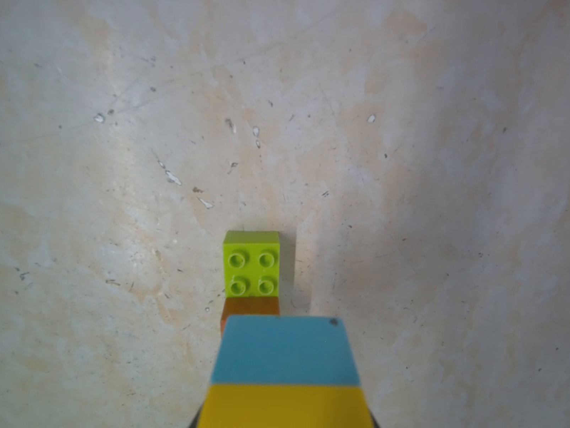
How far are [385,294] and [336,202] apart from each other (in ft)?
0.210

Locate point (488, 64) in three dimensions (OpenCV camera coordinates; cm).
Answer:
(8.7, -5.9, 10.4)

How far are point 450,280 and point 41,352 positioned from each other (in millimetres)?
258

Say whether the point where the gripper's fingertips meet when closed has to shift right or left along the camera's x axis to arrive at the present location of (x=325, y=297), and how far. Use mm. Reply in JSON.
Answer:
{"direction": "right", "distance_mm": 23}

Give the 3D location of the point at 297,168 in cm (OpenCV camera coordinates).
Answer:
(0.6, -2.0, 11.6)

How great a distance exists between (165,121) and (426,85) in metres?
0.116

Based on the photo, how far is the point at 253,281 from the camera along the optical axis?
0.375 feet

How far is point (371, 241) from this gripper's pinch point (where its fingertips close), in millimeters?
71

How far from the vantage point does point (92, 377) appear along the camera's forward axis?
6.23 inches

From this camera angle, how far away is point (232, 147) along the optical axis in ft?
0.368

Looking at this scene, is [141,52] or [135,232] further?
[135,232]

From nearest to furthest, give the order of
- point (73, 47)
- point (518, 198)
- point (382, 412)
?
point (73, 47) → point (518, 198) → point (382, 412)

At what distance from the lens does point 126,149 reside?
4.40 inches

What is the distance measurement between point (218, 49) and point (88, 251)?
0.381 feet

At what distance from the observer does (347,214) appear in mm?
124

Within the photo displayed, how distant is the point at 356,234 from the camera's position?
128 mm

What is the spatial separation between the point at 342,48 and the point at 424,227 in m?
0.091

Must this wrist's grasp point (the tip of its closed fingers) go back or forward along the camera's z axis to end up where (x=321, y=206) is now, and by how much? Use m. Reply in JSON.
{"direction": "forward", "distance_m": 0.029}

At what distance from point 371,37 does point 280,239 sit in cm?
9.2

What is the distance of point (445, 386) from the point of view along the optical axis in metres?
0.168

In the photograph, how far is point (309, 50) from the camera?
0.101m

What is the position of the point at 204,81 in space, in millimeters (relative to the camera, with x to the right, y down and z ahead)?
(-34, -52, 103)

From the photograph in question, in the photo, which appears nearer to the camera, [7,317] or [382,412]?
[7,317]

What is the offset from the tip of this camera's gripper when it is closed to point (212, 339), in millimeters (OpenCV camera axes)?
(-47, 20, 56)

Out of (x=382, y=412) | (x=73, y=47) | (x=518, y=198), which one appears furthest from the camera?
(x=382, y=412)

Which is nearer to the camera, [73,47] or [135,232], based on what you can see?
[73,47]

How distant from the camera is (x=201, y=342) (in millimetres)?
150
